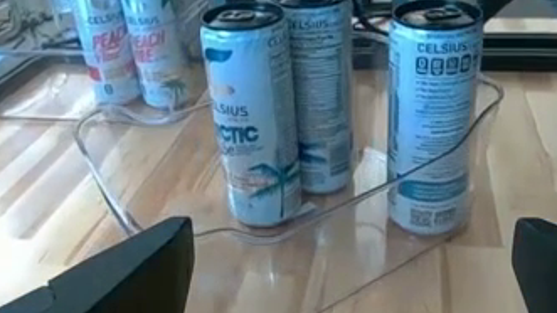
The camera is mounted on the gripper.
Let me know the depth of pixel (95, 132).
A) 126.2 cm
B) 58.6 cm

B)

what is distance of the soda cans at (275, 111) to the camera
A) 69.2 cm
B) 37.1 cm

B)

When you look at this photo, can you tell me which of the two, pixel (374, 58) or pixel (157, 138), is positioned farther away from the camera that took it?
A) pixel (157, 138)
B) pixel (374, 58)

B)

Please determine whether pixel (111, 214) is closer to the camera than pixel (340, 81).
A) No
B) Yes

A)

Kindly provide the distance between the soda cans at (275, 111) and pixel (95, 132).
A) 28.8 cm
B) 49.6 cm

A)

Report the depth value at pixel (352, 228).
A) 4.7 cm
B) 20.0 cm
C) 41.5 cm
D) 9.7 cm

C)

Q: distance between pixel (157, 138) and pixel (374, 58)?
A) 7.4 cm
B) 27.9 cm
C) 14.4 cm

B)

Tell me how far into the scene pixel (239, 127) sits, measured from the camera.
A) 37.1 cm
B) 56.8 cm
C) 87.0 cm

A)

